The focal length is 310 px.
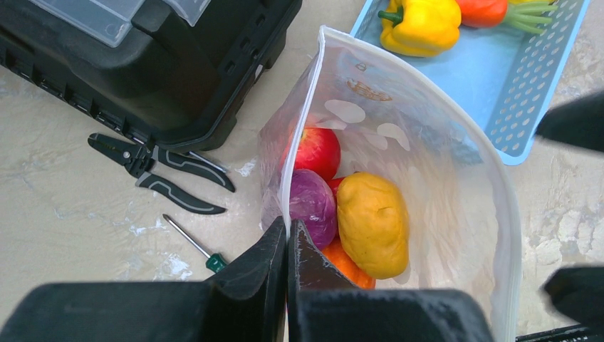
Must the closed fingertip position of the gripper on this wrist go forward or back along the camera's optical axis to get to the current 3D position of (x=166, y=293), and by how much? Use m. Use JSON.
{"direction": "back", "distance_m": 0.116}

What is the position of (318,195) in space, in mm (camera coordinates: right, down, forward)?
(10, 19, 251)

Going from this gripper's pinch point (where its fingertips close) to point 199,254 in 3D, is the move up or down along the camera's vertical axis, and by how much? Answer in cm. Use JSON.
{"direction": "down", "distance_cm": 6.9}

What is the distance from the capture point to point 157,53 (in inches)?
6.69

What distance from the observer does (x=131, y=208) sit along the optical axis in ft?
1.15

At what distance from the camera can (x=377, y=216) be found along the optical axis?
0.24 meters

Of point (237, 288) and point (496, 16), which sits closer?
point (237, 288)

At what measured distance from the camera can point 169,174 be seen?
356 mm

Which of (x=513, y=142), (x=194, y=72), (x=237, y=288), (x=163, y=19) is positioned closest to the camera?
(x=237, y=288)

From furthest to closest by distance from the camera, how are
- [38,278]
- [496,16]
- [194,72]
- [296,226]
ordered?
1. [496,16]
2. [38,278]
3. [194,72]
4. [296,226]

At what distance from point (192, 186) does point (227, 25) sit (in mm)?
199

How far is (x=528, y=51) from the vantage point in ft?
1.21

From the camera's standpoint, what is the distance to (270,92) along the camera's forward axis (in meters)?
0.38

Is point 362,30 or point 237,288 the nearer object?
point 237,288

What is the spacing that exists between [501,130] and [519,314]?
22.1cm

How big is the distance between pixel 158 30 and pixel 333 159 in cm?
18.3

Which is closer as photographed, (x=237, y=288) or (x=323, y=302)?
(x=323, y=302)

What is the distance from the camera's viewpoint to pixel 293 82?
14.92 inches

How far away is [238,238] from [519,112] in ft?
1.12

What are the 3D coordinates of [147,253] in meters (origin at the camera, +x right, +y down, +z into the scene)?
(-0.179, 0.091, 0.345)

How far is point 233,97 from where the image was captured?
260mm

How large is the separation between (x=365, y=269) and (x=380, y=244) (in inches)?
1.08

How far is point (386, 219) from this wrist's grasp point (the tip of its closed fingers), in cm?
11.1

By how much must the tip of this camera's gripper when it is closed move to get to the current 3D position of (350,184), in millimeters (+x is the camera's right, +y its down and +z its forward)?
(44, -15, 106)

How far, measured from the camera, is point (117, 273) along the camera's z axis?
1.116 feet

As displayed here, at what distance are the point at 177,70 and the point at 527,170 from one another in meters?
0.41

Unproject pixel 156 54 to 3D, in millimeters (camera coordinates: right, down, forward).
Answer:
(-83, -66, 170)
